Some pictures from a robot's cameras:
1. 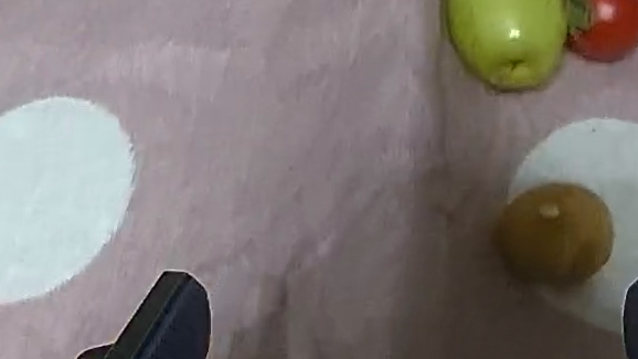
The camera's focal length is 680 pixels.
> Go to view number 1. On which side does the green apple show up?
right
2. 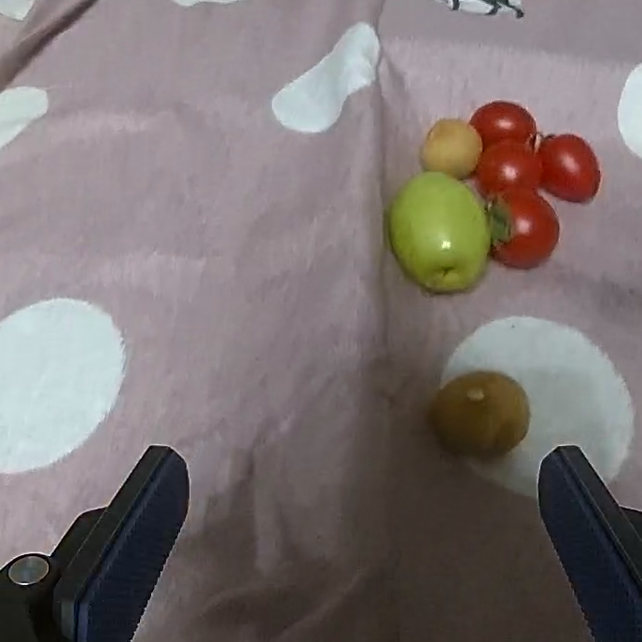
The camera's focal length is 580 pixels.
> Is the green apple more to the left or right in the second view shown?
right
